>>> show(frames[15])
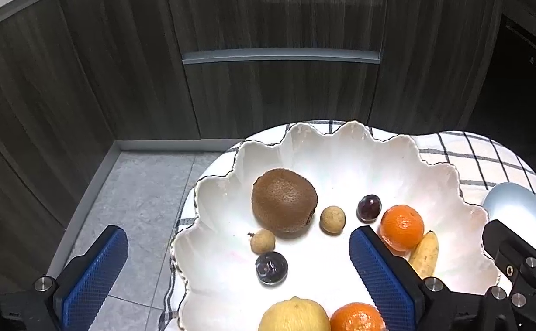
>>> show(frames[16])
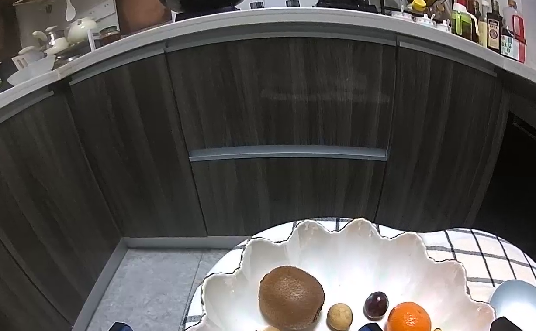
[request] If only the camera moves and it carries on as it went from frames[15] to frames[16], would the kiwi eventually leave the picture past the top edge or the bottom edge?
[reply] the bottom edge
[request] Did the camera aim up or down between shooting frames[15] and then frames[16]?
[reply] up
